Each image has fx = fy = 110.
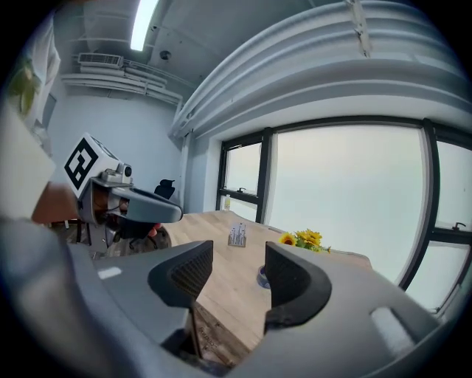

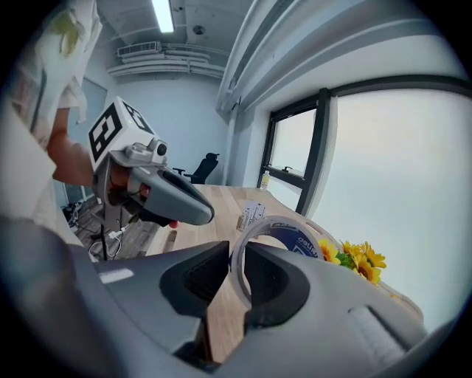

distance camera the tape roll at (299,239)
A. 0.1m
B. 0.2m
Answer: A
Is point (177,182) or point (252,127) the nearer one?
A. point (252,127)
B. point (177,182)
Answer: B
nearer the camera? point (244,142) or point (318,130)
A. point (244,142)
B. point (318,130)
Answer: B
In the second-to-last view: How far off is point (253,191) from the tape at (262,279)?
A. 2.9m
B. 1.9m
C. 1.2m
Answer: C
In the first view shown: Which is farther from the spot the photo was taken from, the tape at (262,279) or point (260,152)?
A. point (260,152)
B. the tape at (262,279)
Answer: A
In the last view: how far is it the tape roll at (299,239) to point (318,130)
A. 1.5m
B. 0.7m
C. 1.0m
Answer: C
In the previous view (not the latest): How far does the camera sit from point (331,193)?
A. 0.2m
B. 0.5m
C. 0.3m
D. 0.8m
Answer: D
